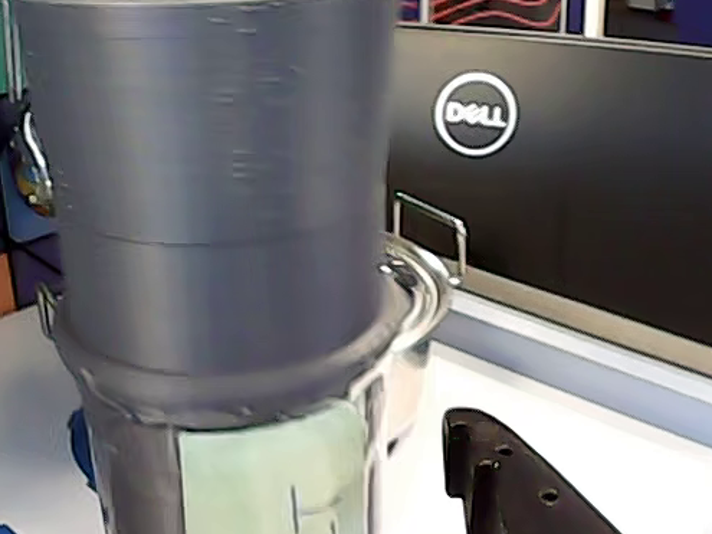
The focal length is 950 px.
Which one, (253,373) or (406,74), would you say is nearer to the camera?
(253,373)

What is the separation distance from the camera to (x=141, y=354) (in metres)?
0.10

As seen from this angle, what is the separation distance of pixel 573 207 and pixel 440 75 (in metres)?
0.11

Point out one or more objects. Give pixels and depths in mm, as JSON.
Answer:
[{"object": "salt shaker", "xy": [210, 241], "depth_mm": 99}]

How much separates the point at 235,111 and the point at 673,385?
0.20 metres

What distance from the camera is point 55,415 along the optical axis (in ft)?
0.84

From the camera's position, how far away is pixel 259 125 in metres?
0.10

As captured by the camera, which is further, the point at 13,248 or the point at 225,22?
the point at 13,248

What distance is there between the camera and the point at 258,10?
9.1cm

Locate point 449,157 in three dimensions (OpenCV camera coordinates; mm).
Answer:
(57, -67, 577)

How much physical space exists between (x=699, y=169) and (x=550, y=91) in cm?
9.5

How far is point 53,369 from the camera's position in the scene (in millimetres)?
277

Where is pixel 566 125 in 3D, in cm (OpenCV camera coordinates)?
(12.1, -8.1, 53.8)

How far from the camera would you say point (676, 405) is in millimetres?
254

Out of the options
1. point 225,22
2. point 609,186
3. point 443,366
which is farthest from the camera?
point 609,186

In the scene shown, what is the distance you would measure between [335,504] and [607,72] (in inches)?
17.79

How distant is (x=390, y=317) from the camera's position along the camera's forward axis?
123 millimetres

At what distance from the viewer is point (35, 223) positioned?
305mm
